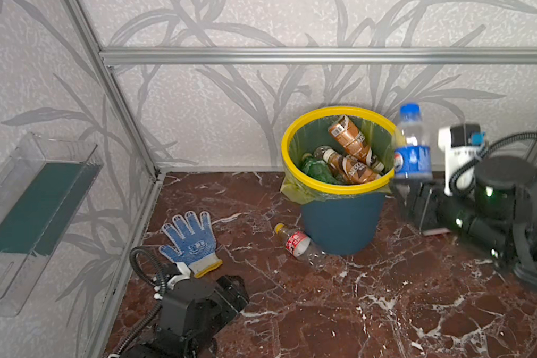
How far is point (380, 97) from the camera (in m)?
1.098
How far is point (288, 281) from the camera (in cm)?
99.5
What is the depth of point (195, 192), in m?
1.193
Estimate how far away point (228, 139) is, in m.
1.200
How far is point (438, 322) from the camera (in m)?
0.923
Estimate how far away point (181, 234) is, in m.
1.078
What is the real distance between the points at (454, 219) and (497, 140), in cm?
11.4
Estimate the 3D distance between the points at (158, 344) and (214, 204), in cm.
65.3
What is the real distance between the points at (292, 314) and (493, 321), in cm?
47.8
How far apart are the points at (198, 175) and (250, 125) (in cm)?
23.8
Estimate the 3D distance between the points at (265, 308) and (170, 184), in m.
0.535
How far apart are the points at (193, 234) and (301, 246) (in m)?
0.304
